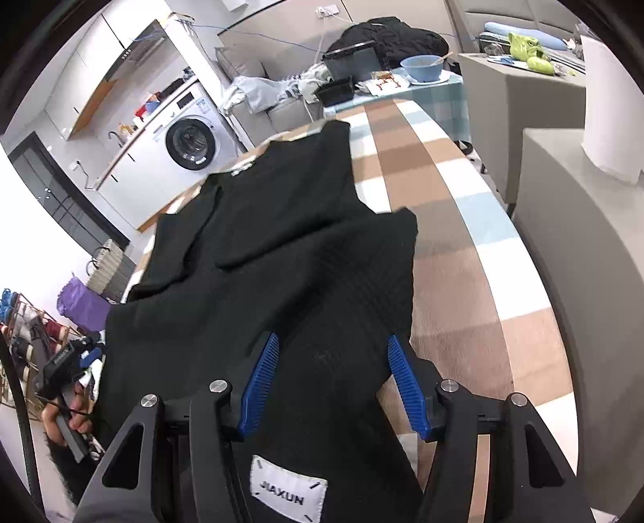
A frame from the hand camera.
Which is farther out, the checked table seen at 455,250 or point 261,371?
the checked table seen at 455,250
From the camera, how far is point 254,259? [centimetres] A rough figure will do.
26 centimetres
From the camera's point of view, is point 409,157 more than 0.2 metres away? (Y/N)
Y
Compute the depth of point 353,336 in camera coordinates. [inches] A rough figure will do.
6 inches
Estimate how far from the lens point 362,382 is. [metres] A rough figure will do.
0.14 metres
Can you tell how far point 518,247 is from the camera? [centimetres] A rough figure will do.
15 centimetres
